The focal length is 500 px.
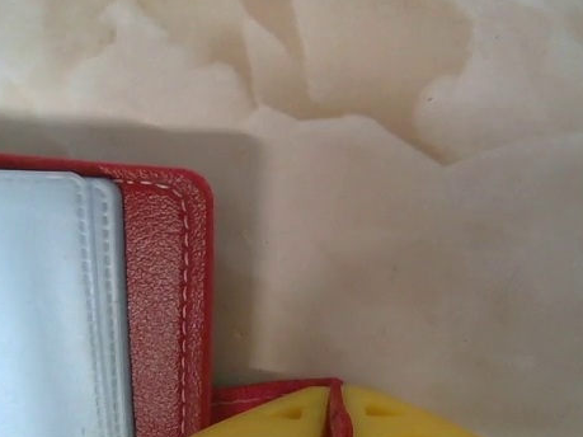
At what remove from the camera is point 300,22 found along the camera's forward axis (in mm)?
85

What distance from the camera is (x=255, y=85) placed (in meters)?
0.087

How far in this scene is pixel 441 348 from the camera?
9.1 cm

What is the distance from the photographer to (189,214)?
0.278 ft

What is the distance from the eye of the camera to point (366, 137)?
0.086 meters

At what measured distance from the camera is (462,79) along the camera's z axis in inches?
3.27

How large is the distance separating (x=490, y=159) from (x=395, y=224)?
0.020 m

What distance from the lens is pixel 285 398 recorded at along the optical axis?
84 millimetres

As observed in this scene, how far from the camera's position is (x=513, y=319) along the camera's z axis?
0.088 meters

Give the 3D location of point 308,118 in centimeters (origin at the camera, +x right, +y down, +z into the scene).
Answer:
(0.3, -1.7, 8.7)

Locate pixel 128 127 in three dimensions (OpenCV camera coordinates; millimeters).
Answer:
(-29, -16, 91)

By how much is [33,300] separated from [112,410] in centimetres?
2.3

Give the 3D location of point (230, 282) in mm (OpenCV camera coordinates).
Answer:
(-11, 12, 93)

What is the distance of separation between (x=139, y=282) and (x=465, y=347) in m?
0.059

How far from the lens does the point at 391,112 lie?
3.36 inches

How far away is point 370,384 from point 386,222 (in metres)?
0.031

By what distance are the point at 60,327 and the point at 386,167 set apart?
61 mm

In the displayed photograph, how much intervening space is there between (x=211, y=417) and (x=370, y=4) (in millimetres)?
78
